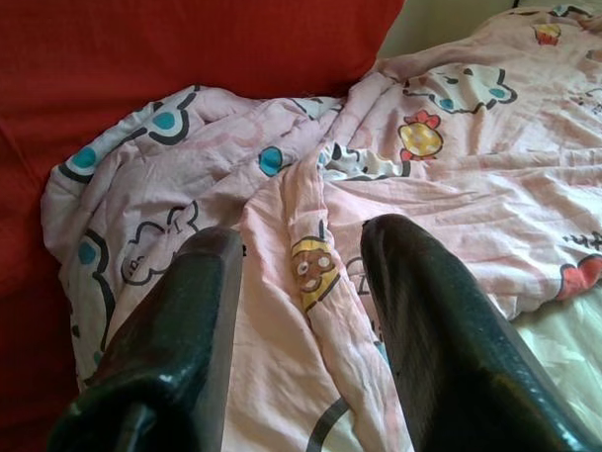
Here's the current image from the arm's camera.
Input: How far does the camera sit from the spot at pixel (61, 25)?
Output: 35.2 cm.
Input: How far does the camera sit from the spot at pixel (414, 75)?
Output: 79.3 cm.
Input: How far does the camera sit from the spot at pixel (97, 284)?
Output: 44.4 cm.
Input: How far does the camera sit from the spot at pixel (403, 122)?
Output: 62.9 cm.
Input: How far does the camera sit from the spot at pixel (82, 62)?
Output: 39.1 cm.
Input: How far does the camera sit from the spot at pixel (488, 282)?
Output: 38.3 cm.
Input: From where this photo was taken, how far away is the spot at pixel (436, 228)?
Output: 44.9 cm.
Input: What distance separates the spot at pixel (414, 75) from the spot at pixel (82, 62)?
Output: 61.6 cm.
